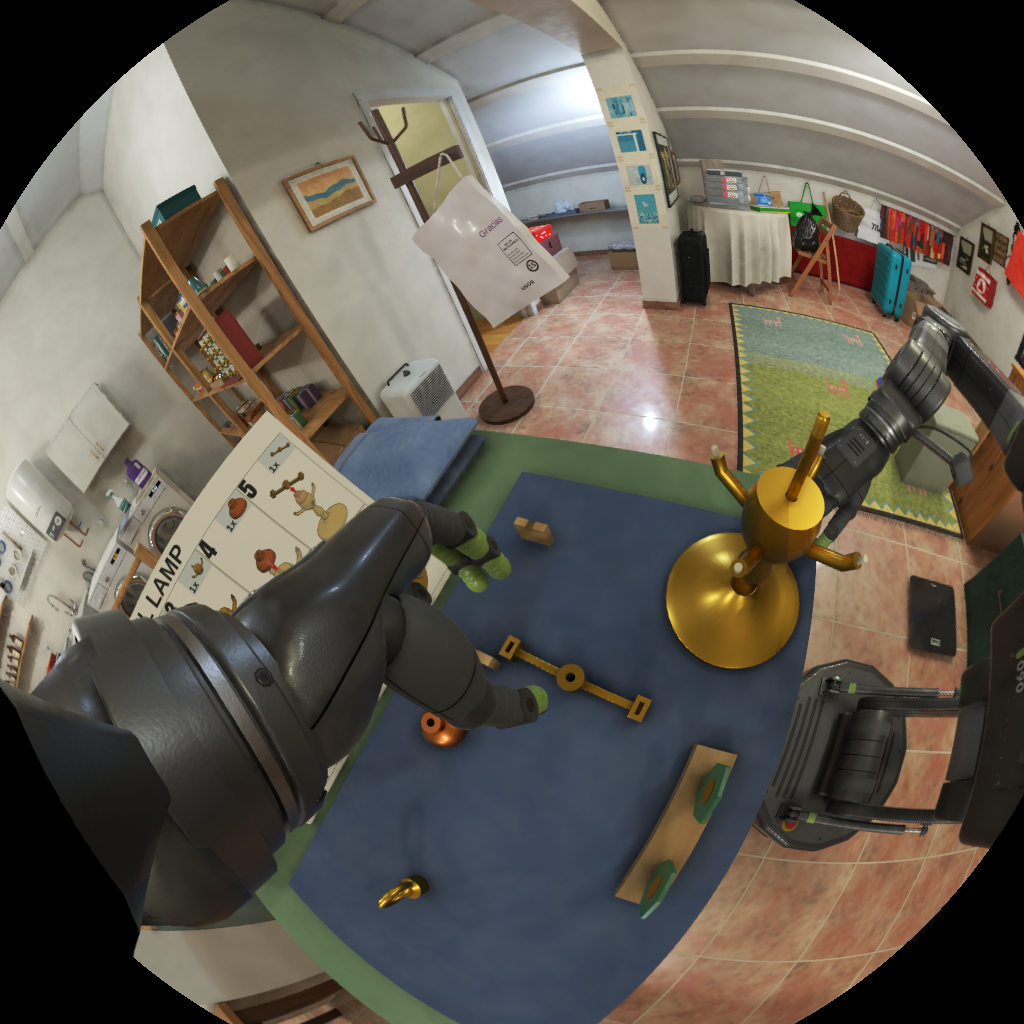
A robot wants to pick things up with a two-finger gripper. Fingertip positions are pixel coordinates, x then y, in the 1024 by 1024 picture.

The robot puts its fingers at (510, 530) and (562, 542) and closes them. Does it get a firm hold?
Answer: Yes

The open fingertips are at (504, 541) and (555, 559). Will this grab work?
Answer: No

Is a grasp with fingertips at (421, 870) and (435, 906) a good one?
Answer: No

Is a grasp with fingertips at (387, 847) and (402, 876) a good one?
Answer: No

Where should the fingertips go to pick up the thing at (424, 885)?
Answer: [[394, 874], [409, 908]]

